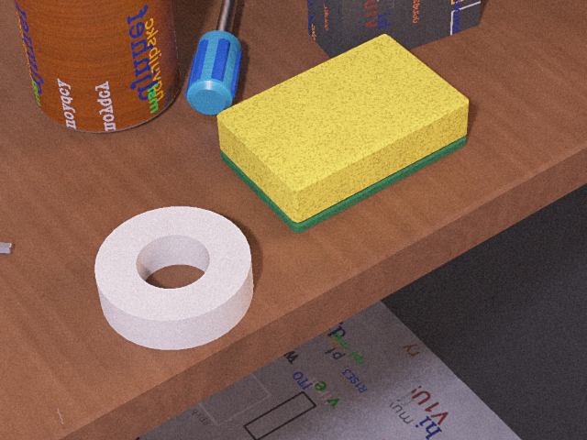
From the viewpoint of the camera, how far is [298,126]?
66.7 cm

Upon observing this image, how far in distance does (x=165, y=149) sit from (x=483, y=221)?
15.7 cm

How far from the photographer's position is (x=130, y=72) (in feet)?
2.254

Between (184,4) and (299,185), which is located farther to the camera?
(184,4)

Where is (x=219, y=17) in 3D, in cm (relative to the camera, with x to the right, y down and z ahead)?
(-3.8, -10.5, 75.1)

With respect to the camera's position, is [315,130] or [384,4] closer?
[315,130]

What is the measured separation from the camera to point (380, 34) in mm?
732

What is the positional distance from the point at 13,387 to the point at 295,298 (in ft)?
0.415

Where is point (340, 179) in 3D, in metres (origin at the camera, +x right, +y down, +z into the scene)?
(0.021, -0.018, 0.653)

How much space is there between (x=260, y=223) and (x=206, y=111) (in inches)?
3.06

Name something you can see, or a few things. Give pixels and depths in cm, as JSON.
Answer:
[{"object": "screwdriver", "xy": [215, 66], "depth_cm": 70.9}]

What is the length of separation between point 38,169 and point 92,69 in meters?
0.057

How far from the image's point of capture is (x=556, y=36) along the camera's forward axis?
0.754m

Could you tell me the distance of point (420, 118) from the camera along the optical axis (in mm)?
667

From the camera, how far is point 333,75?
69.2 centimetres

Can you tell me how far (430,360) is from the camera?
5.305ft

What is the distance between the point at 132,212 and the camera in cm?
67.4

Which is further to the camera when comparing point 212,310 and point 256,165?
point 256,165
